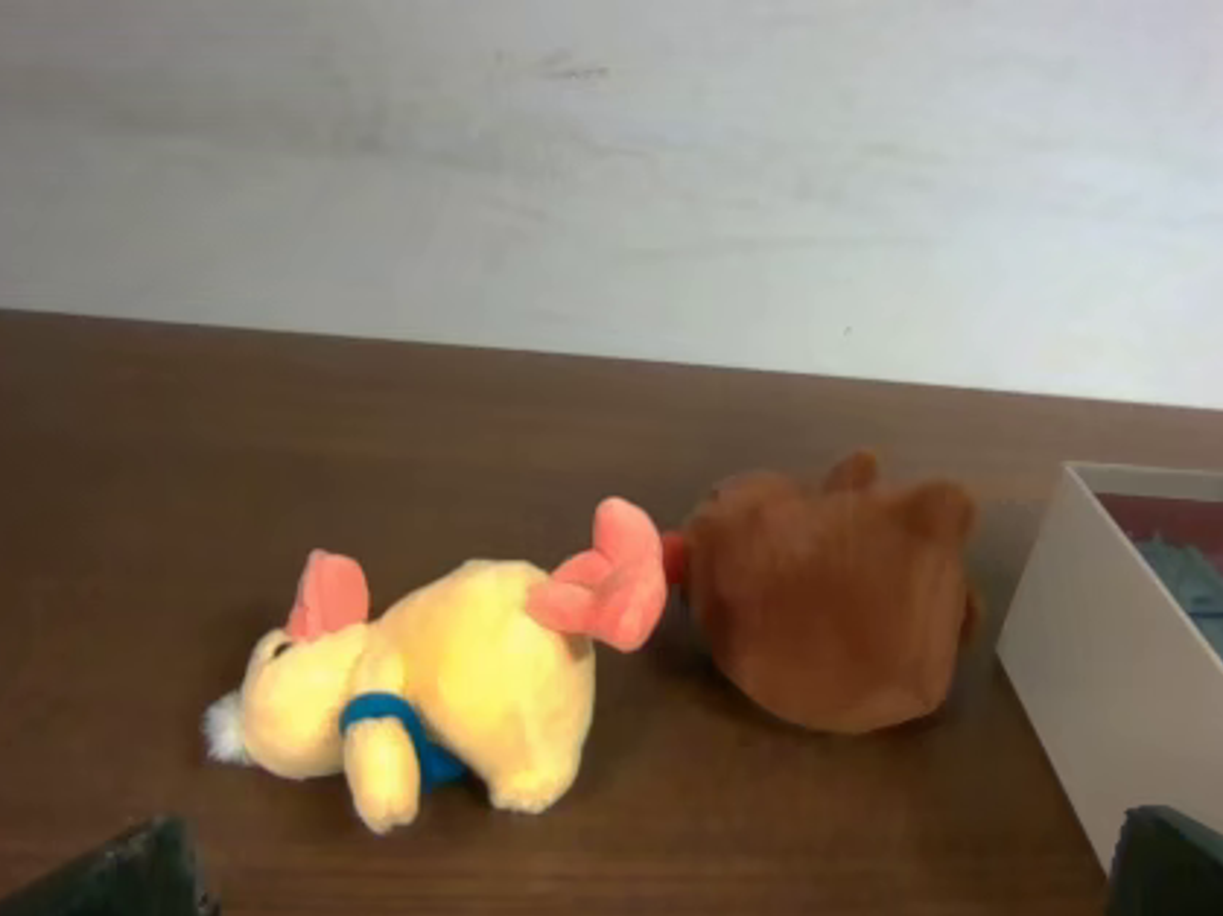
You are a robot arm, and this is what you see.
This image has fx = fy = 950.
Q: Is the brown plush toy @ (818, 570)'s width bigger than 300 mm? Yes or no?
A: no
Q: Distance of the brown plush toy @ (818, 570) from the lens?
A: I'd estimate 328 mm.
